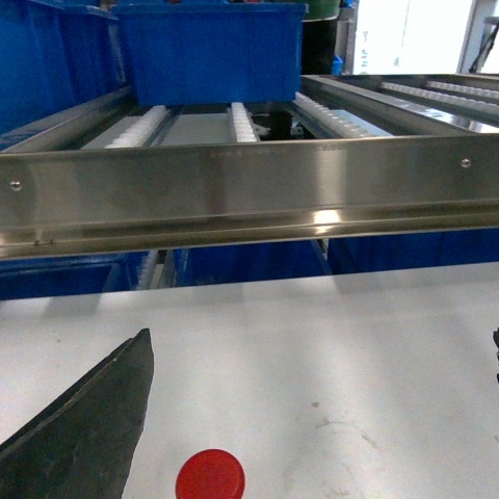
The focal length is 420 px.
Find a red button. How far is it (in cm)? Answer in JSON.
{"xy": [209, 475], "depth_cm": 22.9}
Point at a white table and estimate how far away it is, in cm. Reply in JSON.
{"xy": [359, 342], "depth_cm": 40.9}
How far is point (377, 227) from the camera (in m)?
0.42
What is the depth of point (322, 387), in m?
0.37
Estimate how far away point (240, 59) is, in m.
0.79
